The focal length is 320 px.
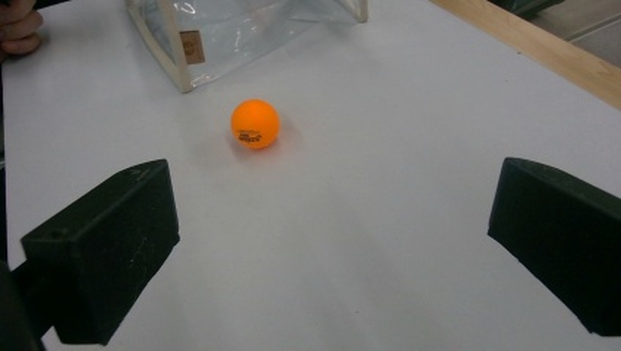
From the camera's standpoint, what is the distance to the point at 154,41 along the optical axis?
1.190 ft

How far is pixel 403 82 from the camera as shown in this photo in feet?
1.054

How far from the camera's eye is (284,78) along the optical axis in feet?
1.086

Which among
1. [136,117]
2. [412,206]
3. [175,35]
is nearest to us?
[412,206]

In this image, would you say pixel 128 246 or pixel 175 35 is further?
pixel 175 35

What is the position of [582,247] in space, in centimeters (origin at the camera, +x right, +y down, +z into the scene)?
(5.7, 1.5, 6.6)

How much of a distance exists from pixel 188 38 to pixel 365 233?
23.2 cm

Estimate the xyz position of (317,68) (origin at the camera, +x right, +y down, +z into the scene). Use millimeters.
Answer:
(8, -114, 339)

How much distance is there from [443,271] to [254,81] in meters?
0.248

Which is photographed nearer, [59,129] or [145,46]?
[59,129]

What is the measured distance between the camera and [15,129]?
29.7 cm

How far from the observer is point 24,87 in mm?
334

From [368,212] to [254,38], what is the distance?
0.257 metres

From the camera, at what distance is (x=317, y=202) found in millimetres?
243

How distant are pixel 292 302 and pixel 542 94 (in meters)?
0.302

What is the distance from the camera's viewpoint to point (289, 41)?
36.9cm

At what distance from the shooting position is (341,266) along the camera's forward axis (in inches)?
8.40
